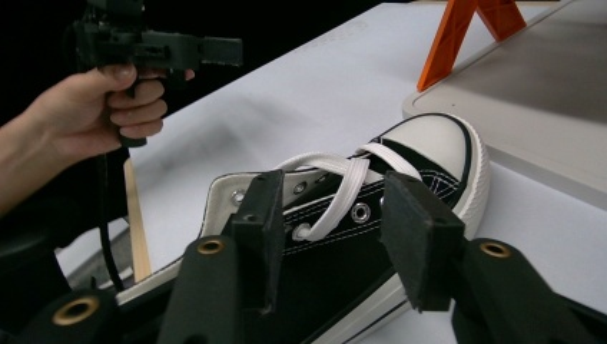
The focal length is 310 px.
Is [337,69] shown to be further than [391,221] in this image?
Yes

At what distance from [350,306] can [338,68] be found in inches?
13.72

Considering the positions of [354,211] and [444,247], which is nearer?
[444,247]

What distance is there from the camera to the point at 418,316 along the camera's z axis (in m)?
0.157

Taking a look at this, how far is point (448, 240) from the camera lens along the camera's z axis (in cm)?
7.0

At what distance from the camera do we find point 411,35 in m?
0.429

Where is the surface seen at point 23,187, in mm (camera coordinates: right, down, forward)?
(-274, 15, 303)

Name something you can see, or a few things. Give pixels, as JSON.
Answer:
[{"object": "shoe", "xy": [375, 202]}]

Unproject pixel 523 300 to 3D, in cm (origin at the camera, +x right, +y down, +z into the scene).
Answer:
(3.8, 2.2, 5.3)

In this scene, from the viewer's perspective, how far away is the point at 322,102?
36.3 centimetres

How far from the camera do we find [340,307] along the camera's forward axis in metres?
0.143

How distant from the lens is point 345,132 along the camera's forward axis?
30.1cm

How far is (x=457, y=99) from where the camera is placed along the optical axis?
268 millimetres

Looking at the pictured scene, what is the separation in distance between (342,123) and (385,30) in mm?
244

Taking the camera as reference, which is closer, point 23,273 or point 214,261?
point 214,261

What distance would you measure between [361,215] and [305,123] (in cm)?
20.4

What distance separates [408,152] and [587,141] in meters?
0.114

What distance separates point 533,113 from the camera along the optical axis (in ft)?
0.740
